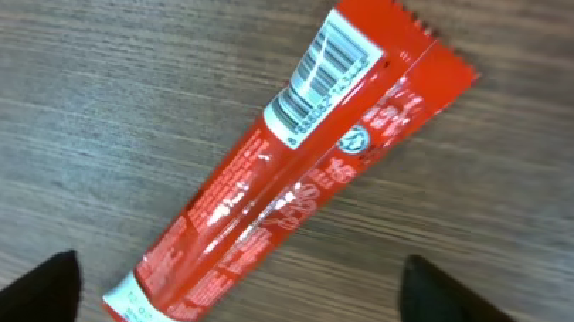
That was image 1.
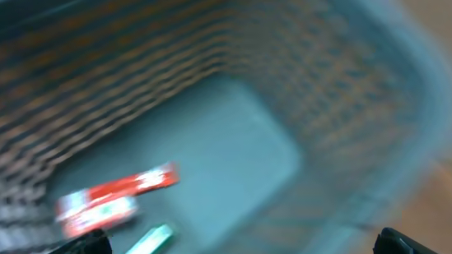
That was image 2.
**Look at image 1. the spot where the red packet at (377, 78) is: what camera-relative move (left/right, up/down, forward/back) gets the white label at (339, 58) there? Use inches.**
0.4 inches right, 0.2 inches down and 0.0 inches back

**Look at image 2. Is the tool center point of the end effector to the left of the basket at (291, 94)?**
yes

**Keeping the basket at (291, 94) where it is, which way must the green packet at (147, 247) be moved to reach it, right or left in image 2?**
right

